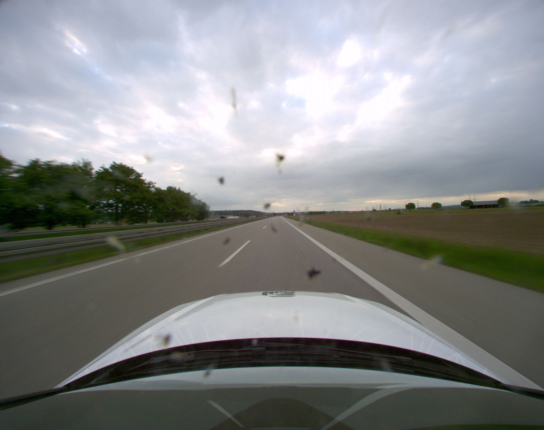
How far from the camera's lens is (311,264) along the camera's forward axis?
21.0 ft

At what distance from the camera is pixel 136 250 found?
9542mm

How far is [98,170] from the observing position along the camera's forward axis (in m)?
35.3

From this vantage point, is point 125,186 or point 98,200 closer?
point 98,200

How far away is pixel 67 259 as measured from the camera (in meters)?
7.16

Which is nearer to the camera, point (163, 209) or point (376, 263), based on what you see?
point (376, 263)

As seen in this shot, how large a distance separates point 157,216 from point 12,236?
34.5 m

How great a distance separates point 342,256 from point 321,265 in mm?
1710

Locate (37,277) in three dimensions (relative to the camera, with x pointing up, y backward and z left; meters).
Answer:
(-1.69, -5.49, 6.44)

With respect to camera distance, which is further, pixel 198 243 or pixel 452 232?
pixel 452 232

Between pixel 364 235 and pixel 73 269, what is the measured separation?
13.6m

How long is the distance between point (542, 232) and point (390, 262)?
1369 inches

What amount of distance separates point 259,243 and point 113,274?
23.0ft

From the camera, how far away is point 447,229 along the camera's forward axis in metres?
34.2

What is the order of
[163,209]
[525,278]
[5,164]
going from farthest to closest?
1. [163,209]
2. [5,164]
3. [525,278]

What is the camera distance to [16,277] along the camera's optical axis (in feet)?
17.1

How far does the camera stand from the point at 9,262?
211 inches

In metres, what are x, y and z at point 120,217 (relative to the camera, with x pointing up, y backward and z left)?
(-0.61, -37.61, 28.65)

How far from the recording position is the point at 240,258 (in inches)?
291

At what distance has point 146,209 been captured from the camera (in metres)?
42.6

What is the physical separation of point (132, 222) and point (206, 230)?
33273mm

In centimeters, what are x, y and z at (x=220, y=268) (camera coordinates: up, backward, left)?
(-161, -612, 168)

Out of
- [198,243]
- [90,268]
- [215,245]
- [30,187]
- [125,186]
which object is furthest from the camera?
[125,186]
